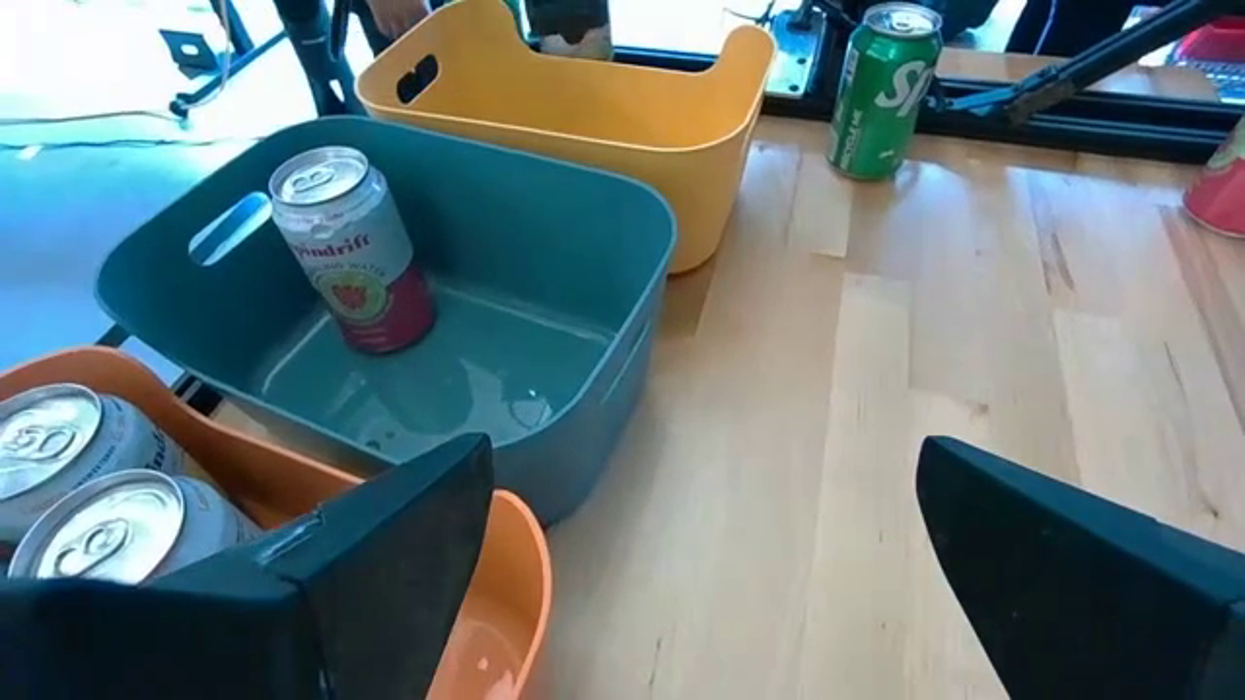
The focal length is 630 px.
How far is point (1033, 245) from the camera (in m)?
0.479
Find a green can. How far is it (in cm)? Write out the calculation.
Position in the image: (897, 39)
Edge pixels: (842, 77), (920, 101)
Span in pixels = sqrt((920 - 842)^2 + (101 - 77)^2) = 82 px
Physical span ≈ 6.2 cm
Distance from the camera = focal length * physical span / span in pixels = 630 * 6.2 / 82 = 47.6 cm
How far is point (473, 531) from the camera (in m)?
0.098
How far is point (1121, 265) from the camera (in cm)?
46.2
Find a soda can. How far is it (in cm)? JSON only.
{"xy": [80, 436], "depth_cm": 24.9}
